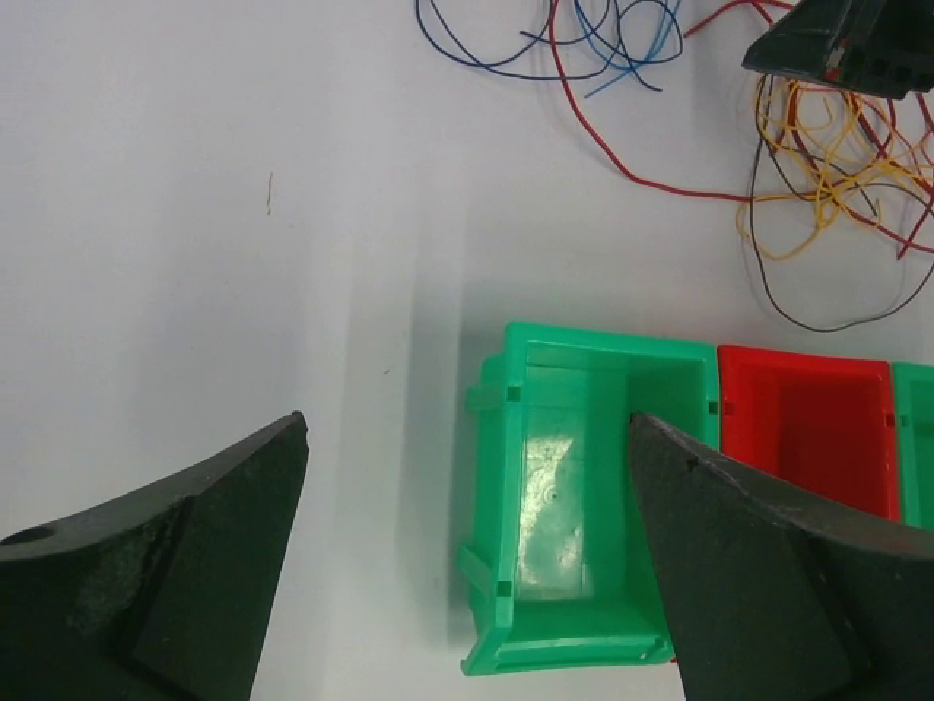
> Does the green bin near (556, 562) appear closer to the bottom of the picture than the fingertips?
Yes.
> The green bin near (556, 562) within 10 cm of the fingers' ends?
No.
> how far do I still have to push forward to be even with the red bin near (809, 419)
Around 122 mm.
